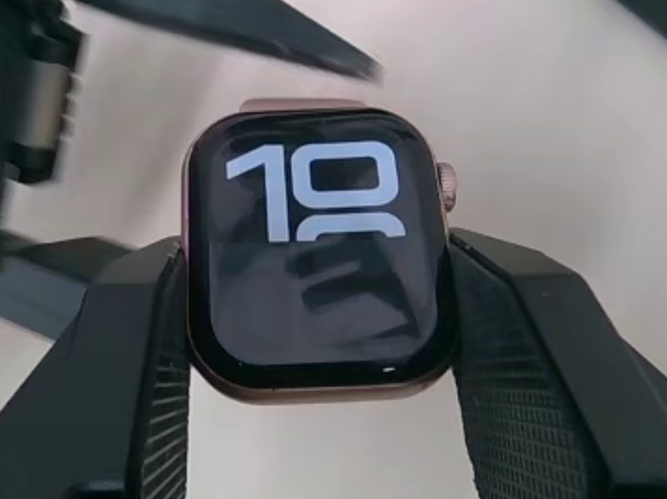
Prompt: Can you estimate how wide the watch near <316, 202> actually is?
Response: 0.034 meters.

